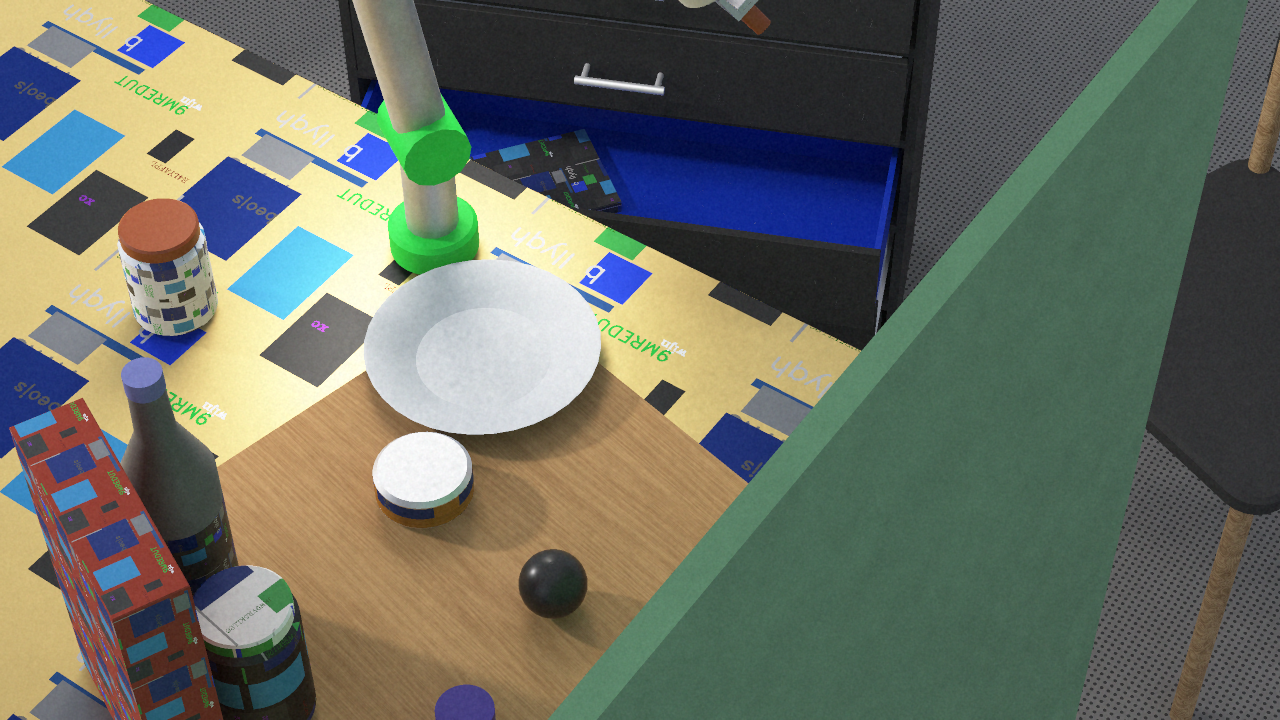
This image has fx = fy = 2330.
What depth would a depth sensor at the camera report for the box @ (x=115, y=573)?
5.2 feet, roughly.
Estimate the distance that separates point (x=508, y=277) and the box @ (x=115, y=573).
2.2 feet
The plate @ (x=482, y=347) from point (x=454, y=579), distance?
About 0.8 feet.
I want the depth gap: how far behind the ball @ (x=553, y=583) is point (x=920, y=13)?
Around 3.1 feet, I think.
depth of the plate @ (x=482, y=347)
About 6.9 feet from the camera.
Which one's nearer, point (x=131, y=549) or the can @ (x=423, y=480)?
Point (x=131, y=549).
